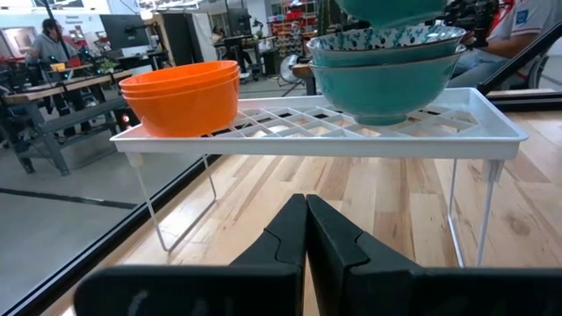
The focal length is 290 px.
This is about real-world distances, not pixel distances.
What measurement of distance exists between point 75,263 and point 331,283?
0.38 meters

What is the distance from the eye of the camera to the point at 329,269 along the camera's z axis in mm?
73

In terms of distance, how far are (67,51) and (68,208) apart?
1631mm

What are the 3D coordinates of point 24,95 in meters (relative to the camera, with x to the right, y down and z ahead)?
(-2.331, -0.595, 2.532)

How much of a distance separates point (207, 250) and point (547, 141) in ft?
1.84

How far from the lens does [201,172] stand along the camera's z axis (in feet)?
1.78

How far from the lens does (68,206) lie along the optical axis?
92.24 inches

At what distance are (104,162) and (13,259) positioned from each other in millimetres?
1500

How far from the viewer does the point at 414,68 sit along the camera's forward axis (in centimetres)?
19.1

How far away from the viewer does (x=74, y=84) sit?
271.4 cm

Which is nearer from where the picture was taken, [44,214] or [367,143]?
[367,143]

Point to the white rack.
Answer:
(316, 132)

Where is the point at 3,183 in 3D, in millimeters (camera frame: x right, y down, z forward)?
(-2970, 240, 2986)

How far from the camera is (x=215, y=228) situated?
37.8 centimetres

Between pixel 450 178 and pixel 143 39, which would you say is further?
pixel 143 39

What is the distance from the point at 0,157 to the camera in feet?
12.26

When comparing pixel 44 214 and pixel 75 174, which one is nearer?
pixel 44 214

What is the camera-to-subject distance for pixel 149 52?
3.54 m
